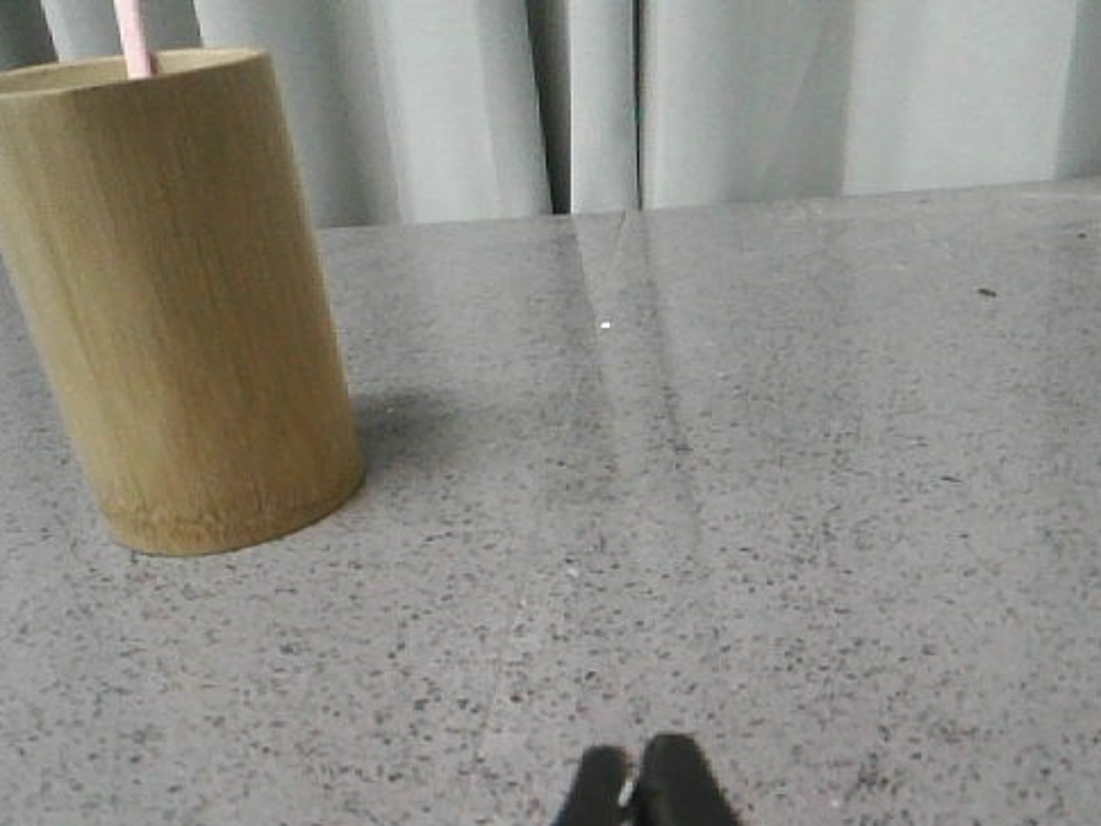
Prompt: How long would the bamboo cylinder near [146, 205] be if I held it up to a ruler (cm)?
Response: close to 14.8 centimeters

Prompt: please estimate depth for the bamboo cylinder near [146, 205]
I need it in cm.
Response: 27.9 centimeters from the camera.

